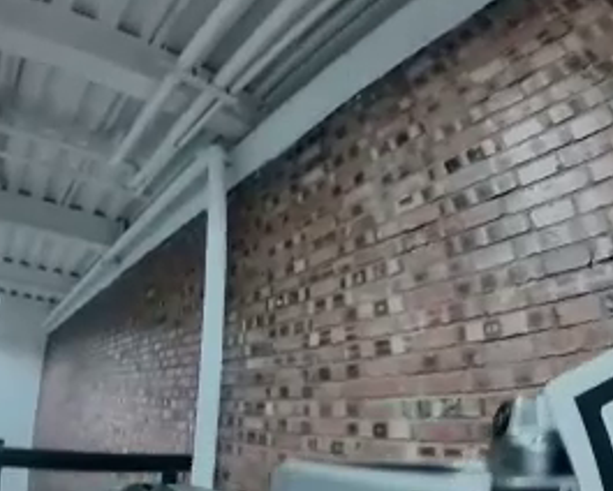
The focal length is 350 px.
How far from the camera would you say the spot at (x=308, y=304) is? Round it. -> Roughly 136 centimeters
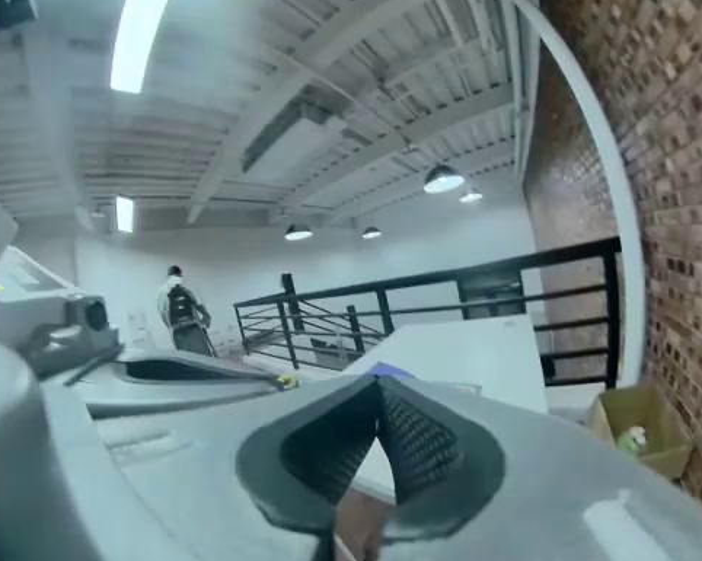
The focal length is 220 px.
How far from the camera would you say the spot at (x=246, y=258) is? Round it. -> Roughly 493 centimeters
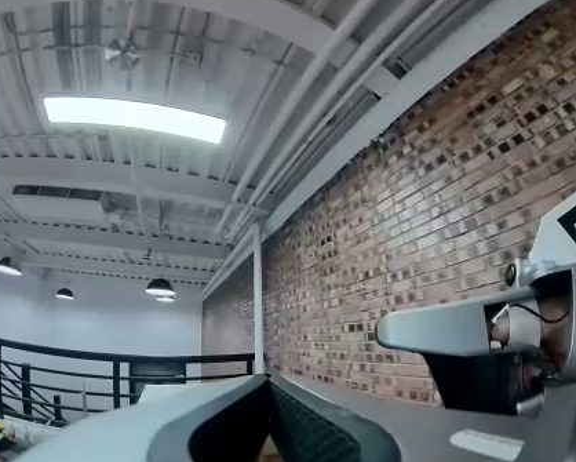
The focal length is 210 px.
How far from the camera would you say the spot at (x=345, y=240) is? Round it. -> Roughly 147 centimeters
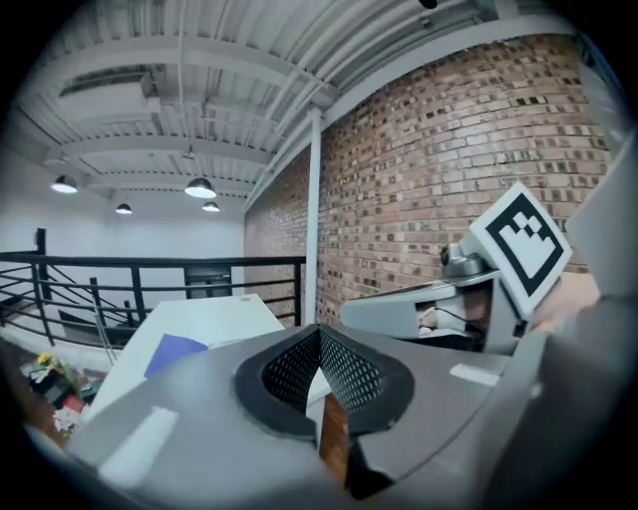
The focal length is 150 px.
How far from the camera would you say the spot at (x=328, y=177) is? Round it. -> Roughly 139 centimeters
